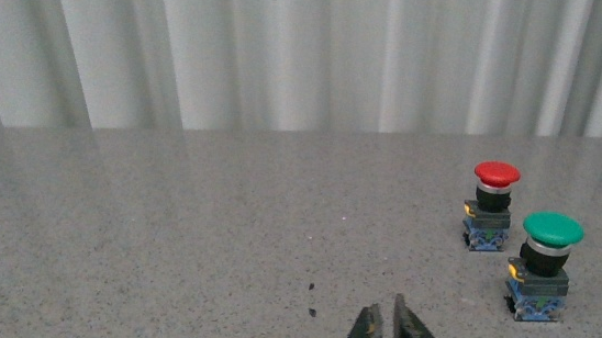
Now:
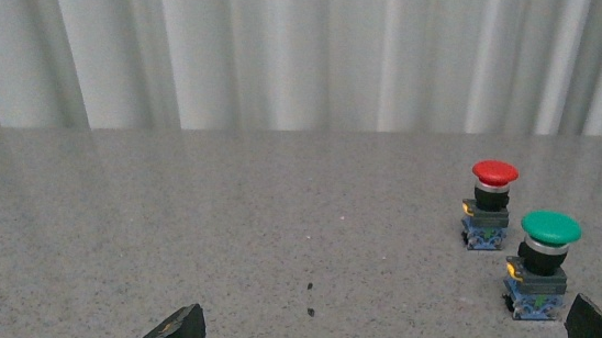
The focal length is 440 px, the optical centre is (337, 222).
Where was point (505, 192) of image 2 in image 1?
[507, 193]
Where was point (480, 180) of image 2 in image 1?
[482, 181]
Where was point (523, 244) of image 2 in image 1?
[525, 245]
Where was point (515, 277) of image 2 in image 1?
[517, 278]
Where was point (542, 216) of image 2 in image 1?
[544, 218]
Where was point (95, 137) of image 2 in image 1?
[96, 137]
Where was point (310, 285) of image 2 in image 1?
[311, 286]
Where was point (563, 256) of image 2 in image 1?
[564, 257]
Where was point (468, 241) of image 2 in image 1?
[470, 242]
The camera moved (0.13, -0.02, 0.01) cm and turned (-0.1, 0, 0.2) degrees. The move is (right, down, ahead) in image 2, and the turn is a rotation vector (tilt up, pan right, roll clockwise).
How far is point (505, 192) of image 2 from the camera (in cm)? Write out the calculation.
In image 1: (507, 193)
Lens distortion: small
With the camera's turn undone = (507, 193) rotated by (0.1, 0, -0.2) degrees = (507, 192)
Shift in x = 507 − 505 = 2 px, too small to triangulate
Depth ≈ 37.4 cm
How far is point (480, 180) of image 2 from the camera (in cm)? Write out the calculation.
In image 1: (482, 181)
Lens distortion: small
With the camera's turn undone = (482, 181) rotated by (0.1, 0, -0.2) degrees = (482, 180)
Shift in x = 482 − 480 = 2 px, too small to triangulate
Depth ≈ 37.9 cm
